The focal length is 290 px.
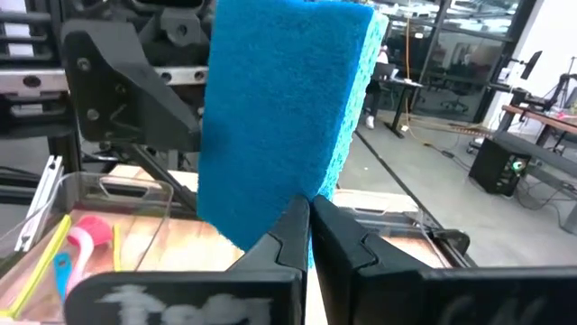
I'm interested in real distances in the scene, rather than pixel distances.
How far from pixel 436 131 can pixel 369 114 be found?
4.352 ft

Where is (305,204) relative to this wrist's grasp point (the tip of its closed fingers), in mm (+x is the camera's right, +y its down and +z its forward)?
(-5, -4, -14)

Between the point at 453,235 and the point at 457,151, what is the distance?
153.51 inches

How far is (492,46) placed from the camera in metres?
4.405

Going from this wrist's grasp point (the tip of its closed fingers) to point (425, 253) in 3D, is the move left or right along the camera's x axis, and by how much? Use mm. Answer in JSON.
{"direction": "right", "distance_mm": 265}

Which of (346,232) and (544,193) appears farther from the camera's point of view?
(544,193)

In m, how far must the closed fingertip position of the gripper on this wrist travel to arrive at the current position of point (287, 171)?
0.018

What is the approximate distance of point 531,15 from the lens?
397.4 centimetres

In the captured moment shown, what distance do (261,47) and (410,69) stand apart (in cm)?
505.1

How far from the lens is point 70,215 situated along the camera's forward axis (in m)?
0.502

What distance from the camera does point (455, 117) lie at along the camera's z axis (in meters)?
4.911

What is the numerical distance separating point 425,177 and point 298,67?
11.019 feet

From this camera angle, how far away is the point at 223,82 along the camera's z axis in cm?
12.0

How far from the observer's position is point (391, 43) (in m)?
4.443

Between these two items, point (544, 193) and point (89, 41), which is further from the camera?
point (544, 193)

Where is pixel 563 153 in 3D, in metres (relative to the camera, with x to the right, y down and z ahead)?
(2.883, -0.062, 3.035)

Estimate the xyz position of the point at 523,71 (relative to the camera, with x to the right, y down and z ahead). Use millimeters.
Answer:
(2943, -1094, 3626)

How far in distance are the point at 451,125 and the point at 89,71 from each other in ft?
18.436

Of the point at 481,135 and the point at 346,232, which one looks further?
the point at 481,135

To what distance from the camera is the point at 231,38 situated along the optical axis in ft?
0.374

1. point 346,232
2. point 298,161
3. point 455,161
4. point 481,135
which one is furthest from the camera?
point 481,135

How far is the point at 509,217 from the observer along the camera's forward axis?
8.544 feet

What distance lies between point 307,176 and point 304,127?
0.018 m

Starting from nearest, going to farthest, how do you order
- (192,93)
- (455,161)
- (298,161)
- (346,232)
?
1. (346,232)
2. (298,161)
3. (192,93)
4. (455,161)

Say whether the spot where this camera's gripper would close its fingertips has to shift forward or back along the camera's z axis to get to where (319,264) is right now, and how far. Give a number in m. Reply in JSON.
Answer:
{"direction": "back", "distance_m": 0.019}

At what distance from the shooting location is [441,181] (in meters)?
3.077

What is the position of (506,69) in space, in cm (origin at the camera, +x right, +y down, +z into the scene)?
(302.9, -125.2, 402.5)
